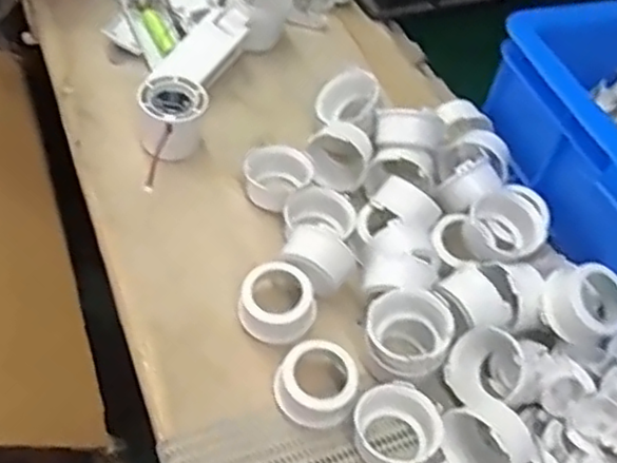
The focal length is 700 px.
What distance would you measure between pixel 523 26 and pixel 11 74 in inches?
24.70

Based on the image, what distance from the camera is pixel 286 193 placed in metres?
0.540

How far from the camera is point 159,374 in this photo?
457mm

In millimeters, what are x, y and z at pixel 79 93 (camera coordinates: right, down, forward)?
(-199, -119, 601)

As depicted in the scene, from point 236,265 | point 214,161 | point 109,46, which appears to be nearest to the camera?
point 236,265

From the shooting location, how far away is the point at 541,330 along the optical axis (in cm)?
50.5

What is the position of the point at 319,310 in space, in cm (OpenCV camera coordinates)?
(0.6, 5.6, 49.6)

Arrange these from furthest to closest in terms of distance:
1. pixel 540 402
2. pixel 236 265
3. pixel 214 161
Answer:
pixel 214 161
pixel 236 265
pixel 540 402

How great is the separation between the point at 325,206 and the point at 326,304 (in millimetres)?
81

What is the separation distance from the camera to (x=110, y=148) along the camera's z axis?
0.567 meters

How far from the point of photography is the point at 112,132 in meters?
0.579

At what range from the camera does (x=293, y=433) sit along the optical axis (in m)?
0.447

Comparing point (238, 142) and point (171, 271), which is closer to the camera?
point (171, 271)

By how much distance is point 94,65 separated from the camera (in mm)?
630

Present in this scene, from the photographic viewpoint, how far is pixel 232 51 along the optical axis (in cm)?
62.0

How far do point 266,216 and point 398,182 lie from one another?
0.104 metres

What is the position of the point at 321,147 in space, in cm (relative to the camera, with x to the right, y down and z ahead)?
(0.9, -7.1, 60.5)

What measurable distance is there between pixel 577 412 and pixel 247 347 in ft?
0.706

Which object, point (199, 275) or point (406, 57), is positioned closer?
point (199, 275)

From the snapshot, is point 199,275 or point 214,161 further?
point 214,161

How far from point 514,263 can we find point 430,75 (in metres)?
0.253

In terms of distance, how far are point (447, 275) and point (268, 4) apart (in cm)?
31.0

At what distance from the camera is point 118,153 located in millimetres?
564
